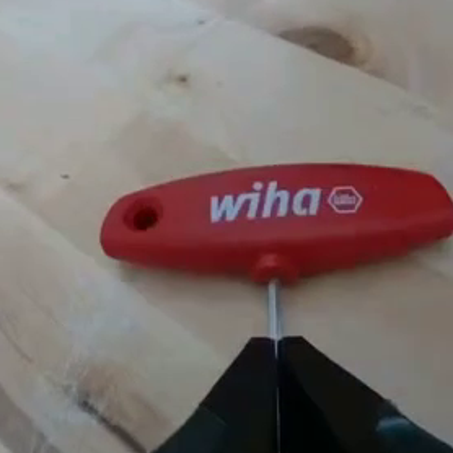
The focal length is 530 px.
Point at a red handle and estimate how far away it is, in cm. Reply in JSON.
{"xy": [284, 222], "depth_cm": 9.6}
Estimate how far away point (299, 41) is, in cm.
12.2
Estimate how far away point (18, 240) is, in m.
0.110
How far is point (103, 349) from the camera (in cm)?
9.8
